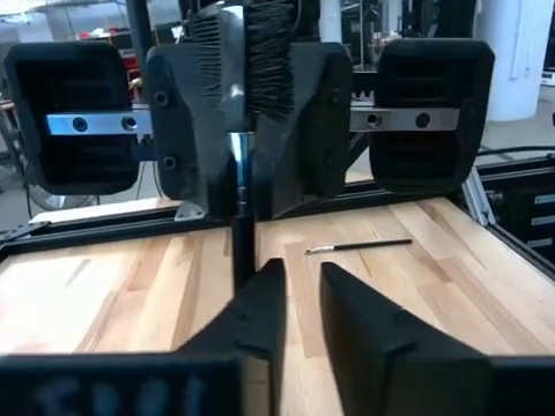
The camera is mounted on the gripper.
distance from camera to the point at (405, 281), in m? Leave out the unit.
0.426

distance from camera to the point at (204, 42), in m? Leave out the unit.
0.132

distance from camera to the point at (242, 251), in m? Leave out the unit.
0.093

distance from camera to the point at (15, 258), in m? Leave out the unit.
0.580

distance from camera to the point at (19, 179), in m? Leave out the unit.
3.689

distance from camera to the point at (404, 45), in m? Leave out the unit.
0.148

